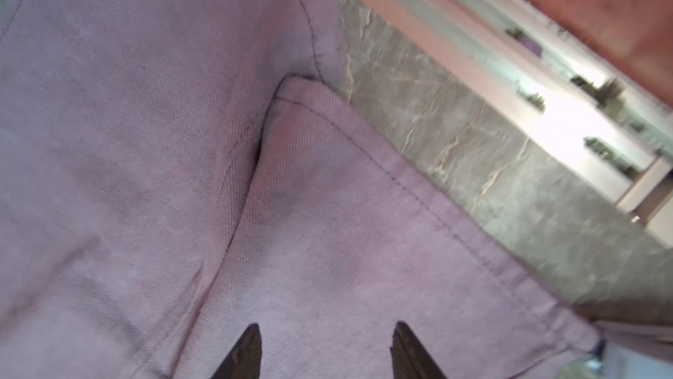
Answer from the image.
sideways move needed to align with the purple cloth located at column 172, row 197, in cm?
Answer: left: 9.2 cm
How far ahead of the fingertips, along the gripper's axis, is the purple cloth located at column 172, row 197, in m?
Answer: 0.089 m
